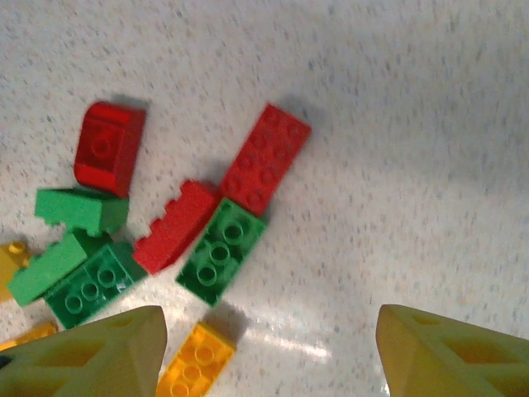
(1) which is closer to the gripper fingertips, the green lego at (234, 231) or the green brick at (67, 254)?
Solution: The green lego
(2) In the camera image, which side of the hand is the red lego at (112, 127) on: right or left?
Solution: Left
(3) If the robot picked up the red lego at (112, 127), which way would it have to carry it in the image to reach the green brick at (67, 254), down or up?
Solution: Down
